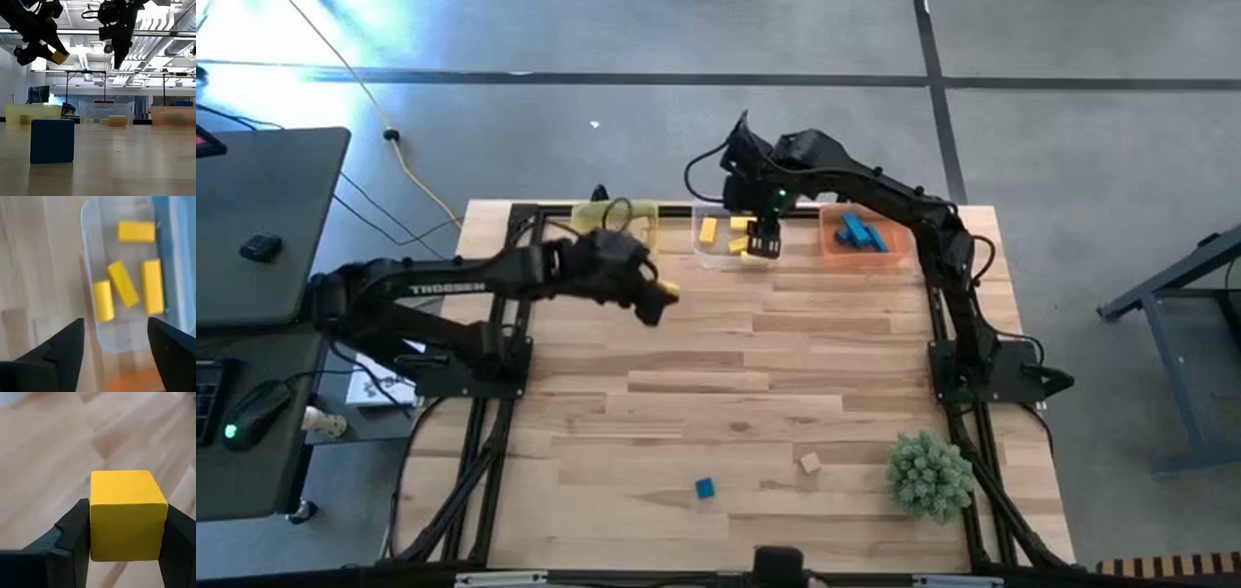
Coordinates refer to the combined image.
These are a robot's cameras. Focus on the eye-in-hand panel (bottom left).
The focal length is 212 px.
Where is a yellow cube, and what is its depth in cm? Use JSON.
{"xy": [128, 495], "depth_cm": 8.8}
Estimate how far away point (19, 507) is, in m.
0.251
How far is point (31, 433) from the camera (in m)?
0.288
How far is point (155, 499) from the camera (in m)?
0.085
